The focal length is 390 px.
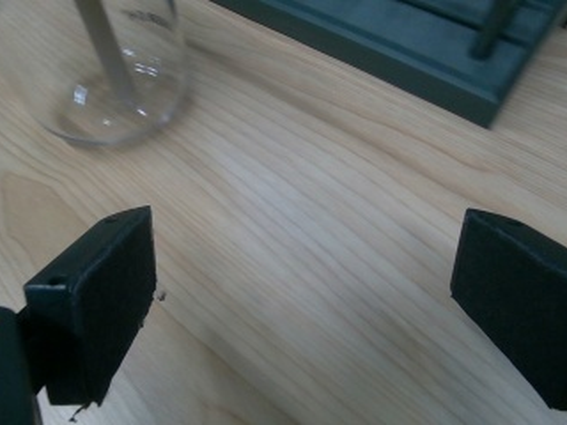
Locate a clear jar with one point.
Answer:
(126, 73)

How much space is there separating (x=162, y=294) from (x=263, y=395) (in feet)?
0.150

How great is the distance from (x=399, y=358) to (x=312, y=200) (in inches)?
2.43

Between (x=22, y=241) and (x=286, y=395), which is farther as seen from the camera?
(x=22, y=241)

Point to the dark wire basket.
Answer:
(429, 54)

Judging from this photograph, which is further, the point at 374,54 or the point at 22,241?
the point at 374,54

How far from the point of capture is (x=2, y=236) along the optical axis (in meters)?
0.140

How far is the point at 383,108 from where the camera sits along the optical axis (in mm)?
174

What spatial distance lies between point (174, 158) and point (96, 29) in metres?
0.054

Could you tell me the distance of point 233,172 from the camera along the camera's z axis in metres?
0.155

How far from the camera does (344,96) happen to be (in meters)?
0.179

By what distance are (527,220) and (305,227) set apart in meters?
0.079

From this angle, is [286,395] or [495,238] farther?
[286,395]

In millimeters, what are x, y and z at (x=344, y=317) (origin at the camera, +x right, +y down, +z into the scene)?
(19, 33, 122)

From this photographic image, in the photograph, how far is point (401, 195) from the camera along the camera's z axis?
148 millimetres

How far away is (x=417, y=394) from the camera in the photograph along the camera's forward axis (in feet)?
0.359

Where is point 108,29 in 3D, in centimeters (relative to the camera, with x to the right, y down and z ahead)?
(-6.0, -6.3, 12.9)

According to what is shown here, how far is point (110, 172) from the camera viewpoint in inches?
6.16

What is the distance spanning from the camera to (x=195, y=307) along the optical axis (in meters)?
0.124
